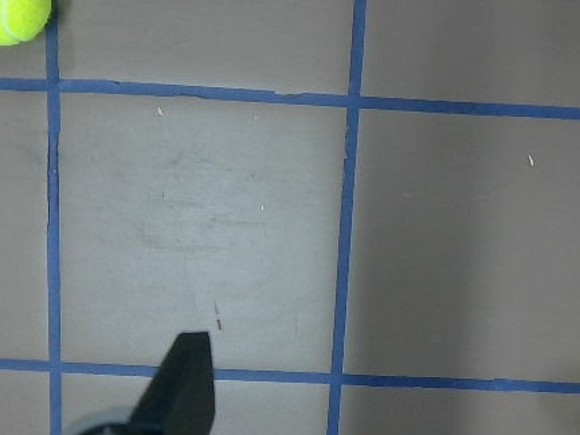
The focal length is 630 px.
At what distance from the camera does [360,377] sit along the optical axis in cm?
53.8

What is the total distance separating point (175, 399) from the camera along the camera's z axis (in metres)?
0.120

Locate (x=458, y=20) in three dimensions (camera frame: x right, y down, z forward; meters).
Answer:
(0.132, -0.155, 0.477)

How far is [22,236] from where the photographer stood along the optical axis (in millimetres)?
534

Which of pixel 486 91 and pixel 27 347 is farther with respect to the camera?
pixel 27 347

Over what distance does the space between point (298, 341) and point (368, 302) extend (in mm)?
68

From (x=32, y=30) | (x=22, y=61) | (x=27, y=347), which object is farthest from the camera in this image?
(x=27, y=347)

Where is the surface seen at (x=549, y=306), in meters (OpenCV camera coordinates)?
(0.219, 0.076, 0.515)

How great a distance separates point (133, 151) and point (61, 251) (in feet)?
0.338

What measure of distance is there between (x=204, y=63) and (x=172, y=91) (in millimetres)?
34

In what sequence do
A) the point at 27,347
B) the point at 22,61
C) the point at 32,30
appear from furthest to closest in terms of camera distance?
the point at 27,347 → the point at 22,61 → the point at 32,30

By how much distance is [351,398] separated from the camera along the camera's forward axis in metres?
0.542

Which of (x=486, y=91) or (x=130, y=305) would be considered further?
(x=130, y=305)

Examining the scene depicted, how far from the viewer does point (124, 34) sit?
0.497m

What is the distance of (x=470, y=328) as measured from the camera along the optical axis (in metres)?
0.523

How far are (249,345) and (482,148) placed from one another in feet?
0.834

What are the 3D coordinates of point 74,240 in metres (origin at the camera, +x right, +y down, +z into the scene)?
(-0.174, 0.019, 0.531)

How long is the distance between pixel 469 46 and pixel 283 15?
0.485 ft

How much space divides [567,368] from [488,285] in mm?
103

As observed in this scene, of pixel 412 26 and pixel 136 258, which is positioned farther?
pixel 136 258

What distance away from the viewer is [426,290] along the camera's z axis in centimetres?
52.0

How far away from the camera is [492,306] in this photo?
0.519 meters

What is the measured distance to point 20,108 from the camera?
0.514 metres
